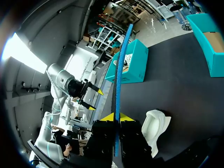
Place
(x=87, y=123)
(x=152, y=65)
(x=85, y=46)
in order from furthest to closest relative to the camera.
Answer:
(x=85, y=46) > (x=87, y=123) > (x=152, y=65)

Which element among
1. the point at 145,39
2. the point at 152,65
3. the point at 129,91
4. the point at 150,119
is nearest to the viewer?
the point at 150,119

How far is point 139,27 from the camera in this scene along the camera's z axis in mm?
2806

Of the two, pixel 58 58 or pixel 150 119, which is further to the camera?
pixel 58 58

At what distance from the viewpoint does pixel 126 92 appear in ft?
1.893

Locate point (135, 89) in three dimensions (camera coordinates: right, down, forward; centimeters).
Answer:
(12.3, 2.3, 50.3)

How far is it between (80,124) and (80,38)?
5.053 meters

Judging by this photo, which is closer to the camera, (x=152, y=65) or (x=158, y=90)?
(x=158, y=90)

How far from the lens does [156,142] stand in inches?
8.81

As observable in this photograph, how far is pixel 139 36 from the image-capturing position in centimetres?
248.6

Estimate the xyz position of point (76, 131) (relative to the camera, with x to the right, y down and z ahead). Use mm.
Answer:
(-1256, 1396, 1671)

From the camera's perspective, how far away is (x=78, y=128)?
1847mm

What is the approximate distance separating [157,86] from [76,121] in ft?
7.066

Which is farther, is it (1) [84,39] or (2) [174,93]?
(1) [84,39]

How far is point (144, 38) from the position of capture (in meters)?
2.068

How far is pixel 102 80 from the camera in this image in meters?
1.348

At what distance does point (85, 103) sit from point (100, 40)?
401.7cm

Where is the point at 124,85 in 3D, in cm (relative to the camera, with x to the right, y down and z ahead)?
(6.2, -0.5, 63.0)

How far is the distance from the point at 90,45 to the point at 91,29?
1908 mm

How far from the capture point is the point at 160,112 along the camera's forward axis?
0.228 metres

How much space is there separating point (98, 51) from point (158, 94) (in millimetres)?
4711

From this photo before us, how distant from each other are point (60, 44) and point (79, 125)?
4303mm

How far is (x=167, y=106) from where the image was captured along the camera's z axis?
0.875ft
